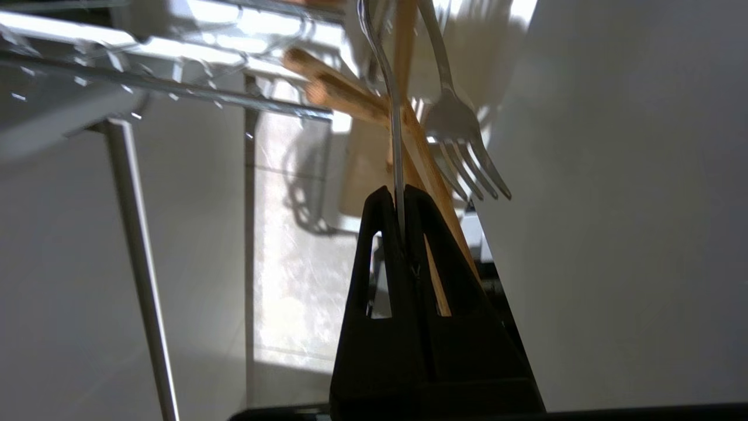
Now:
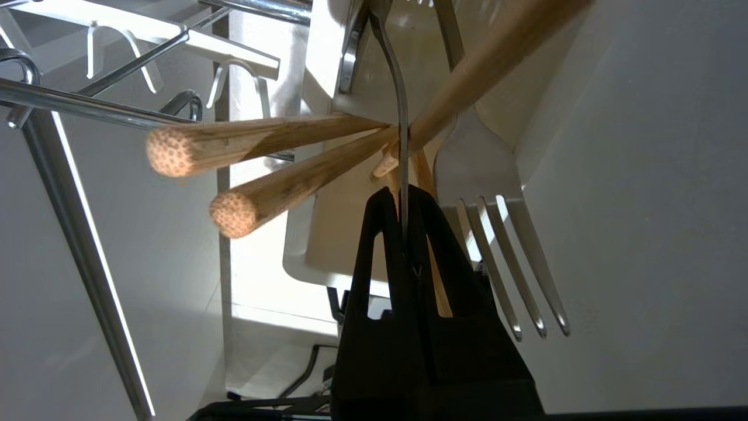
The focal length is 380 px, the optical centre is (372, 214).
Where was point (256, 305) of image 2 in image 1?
[277, 347]
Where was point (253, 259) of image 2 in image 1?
[275, 299]
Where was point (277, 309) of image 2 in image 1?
[297, 351]
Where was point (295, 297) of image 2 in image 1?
[315, 336]
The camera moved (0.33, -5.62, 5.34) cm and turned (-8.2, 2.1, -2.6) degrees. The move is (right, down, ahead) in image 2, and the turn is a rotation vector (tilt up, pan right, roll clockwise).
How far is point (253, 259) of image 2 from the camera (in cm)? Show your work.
In image 1: (275, 299)
Lens distortion: small
Without the rotation = (275, 299) rotated by (8.2, -2.1, 2.6) degrees = (260, 239)
Shift in y = 239 - 259 = -20 px
Pixels from centre = 239 - 214 = 25 px
Depth = (focal length × move down - pixels from centre × move ahead) / shift = (380 × (-5.62) - 25 × 5.34) / (-20) = (-2135.6 - 133.5) / (-20) = -2269.1 / (-20) = 113.5 cm
